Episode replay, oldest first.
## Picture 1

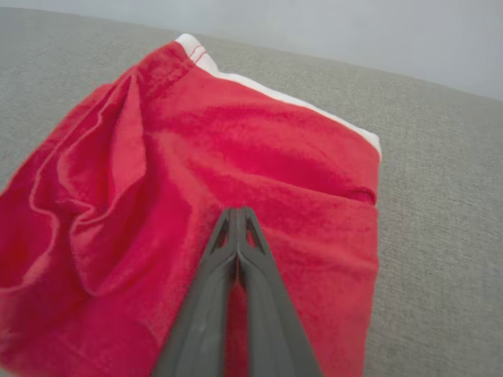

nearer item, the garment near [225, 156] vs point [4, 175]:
garment near [225, 156]
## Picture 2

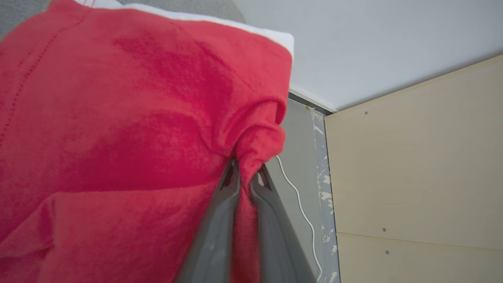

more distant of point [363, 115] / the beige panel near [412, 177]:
point [363, 115]
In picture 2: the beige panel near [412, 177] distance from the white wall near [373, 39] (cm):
44.2
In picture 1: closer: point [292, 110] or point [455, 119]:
point [292, 110]
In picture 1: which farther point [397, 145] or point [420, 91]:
point [420, 91]
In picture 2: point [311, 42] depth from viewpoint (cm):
56.4
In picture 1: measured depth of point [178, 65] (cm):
15.8
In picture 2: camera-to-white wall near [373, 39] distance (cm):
54.1
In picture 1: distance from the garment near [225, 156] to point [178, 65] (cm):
6.8
